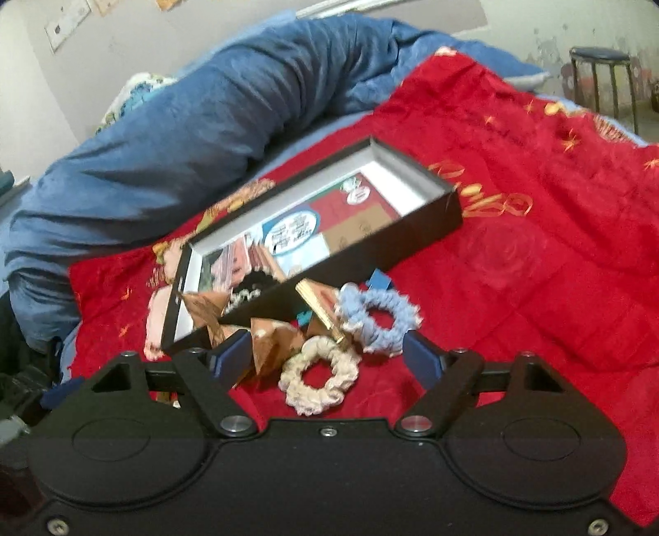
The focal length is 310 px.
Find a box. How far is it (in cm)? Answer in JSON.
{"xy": [360, 211], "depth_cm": 34.8}
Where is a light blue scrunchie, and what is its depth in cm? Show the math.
Location: (353, 306)
Edges: (337, 314), (418, 327)
Span in pixels = sqrt((418 - 337)**2 + (327 - 314)**2) = 82 px
Real span ~ 5.8 cm
Depth = focal length * real span / span in pixels = 310 * 5.8 / 82 = 21.9 cm
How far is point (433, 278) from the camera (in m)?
0.238
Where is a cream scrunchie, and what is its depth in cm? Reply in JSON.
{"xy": [309, 400], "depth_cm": 20.0}
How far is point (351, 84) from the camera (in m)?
0.672
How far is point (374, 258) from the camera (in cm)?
26.2
